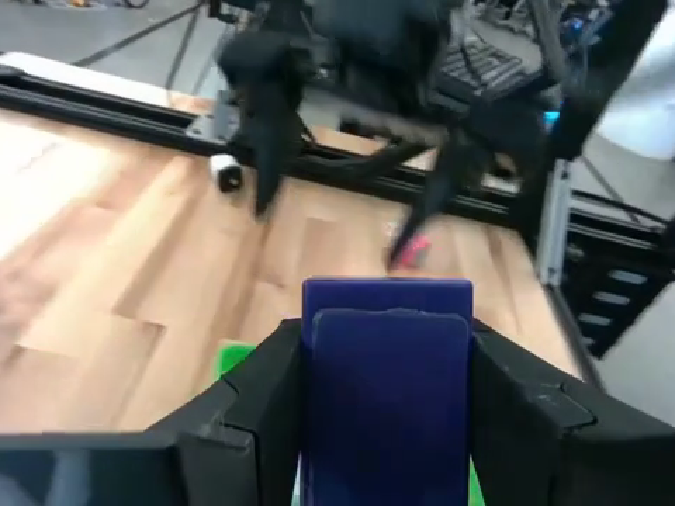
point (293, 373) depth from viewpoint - 8.1 centimetres
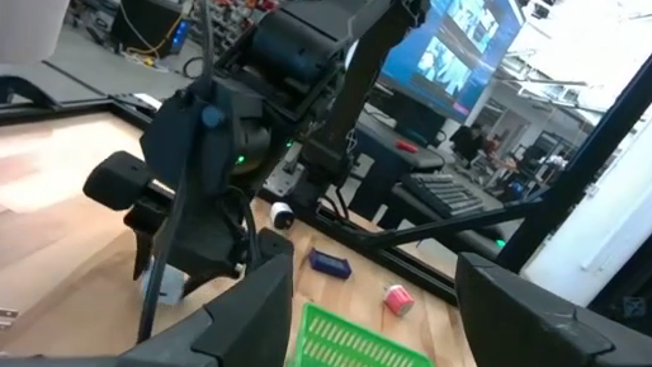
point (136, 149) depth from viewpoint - 64.2 centimetres
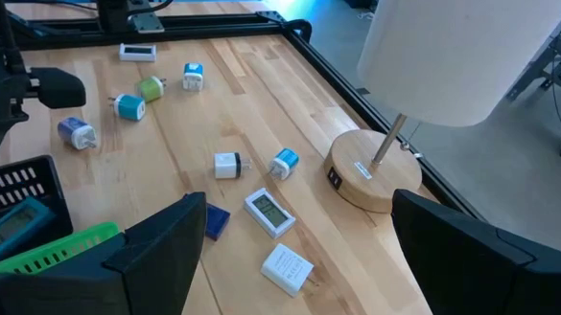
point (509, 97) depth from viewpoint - 279.9 centimetres
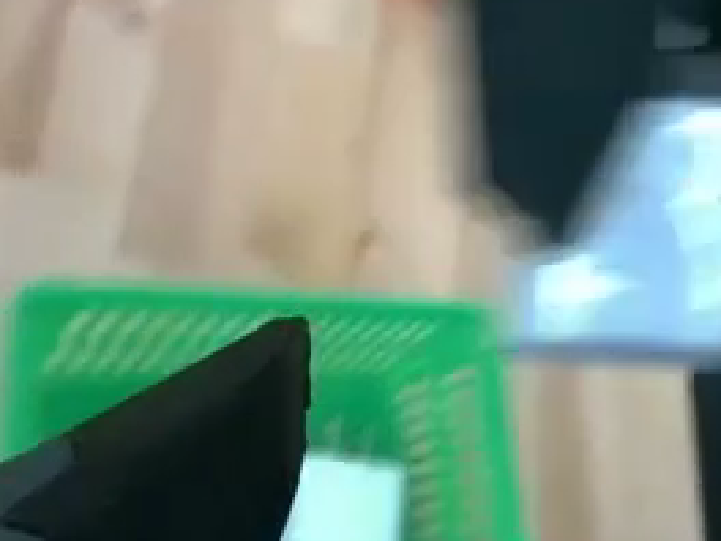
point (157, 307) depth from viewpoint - 25.9 centimetres
